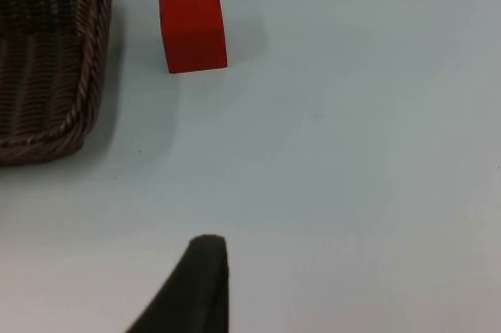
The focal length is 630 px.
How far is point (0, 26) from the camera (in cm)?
54.2
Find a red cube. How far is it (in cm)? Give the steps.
Pixel: (193, 29)
Edges: (162, 33), (223, 27)
Span in pixels = √((223 − 162)² + (33 − 27)²) = 61 px
Real span ≈ 4.8 cm
Distance from the camera = focal length × real span / span in pixels = 630 × 4.8 / 61 = 49.6 cm
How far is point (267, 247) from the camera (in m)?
0.423
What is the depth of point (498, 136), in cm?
47.4
